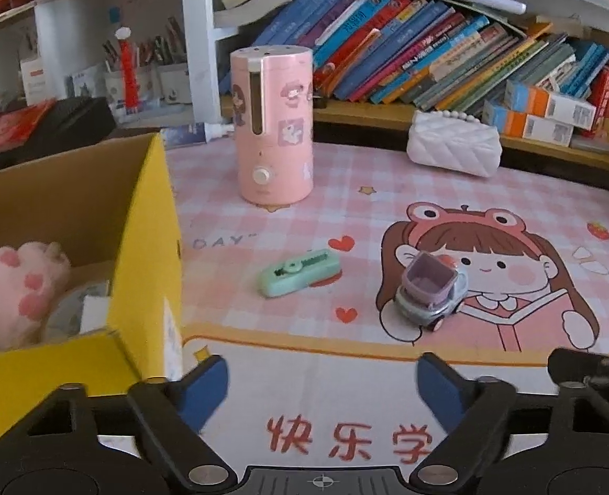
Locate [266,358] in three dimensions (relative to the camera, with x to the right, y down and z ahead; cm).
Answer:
(-2.7, 7.6, 26.3)

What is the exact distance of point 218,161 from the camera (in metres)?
0.517

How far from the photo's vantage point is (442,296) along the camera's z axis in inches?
10.37

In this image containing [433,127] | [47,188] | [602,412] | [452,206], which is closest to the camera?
[602,412]

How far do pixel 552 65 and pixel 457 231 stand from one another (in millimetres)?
378

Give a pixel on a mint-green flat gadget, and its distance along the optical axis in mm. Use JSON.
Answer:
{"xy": [300, 272], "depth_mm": 312}

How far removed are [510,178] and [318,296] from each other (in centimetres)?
35.6

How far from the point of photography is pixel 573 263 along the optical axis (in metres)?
0.342

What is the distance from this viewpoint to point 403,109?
1.925ft

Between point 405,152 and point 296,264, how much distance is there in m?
0.312

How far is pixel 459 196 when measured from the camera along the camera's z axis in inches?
17.45

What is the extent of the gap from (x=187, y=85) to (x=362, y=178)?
18.17 inches

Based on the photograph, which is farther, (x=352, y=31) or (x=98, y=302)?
(x=352, y=31)

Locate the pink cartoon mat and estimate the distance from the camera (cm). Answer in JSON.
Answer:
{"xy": [507, 209], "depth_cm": 42.3}

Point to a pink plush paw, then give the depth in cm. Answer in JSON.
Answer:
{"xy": [14, 293], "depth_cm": 22.3}

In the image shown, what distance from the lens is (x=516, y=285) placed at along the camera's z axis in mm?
317

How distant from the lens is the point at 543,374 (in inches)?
9.41

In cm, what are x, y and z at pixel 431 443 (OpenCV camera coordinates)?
(7.6, 11.9, 20.7)

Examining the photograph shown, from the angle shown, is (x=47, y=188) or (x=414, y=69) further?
(x=414, y=69)

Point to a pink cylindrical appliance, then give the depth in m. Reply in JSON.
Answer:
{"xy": [271, 128], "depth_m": 0.366}

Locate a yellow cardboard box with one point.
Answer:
(151, 240)

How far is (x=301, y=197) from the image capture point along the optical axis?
428 millimetres

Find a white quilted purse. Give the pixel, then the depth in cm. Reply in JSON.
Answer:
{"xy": [454, 149], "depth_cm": 45.9}
